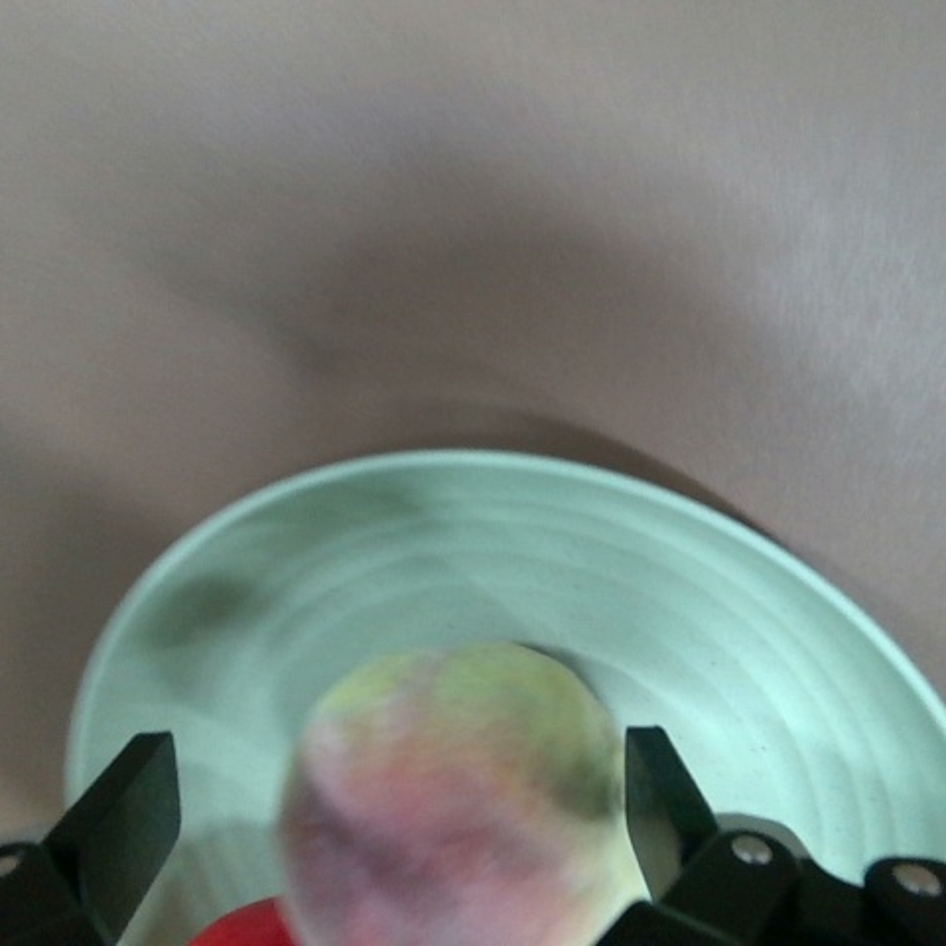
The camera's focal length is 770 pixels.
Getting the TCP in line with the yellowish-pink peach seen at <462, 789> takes 1.2cm right and 0.3cm down.
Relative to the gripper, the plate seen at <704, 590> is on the right.
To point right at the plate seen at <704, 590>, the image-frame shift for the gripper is up.
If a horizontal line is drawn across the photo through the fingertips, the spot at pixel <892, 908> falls below it.
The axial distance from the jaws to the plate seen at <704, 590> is 1.5cm.
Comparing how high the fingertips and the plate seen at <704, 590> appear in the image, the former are lower.
